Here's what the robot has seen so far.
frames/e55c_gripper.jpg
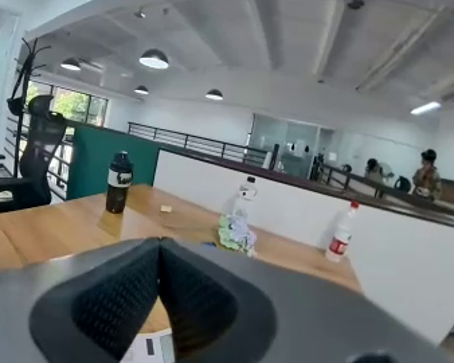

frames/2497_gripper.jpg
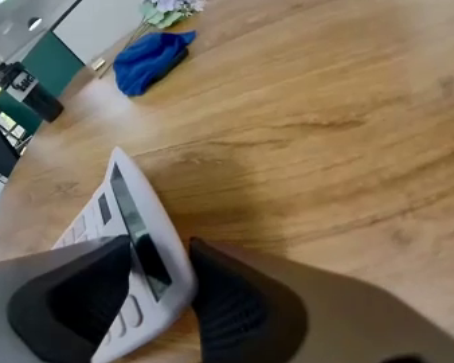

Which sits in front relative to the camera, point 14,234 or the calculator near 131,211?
the calculator near 131,211
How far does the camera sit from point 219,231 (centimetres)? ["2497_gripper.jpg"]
about 12.9 cm
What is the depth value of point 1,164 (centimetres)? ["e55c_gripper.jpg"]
about 192.0 cm
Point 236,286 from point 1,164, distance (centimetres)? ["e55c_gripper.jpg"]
about 389.0 cm
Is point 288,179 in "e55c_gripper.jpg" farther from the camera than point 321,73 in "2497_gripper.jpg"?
yes
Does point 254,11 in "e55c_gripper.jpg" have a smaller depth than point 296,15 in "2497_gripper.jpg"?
no
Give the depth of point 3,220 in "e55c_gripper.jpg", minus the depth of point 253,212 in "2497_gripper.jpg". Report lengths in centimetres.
20.2 cm
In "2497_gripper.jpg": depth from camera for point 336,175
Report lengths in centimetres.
about 12.0 cm
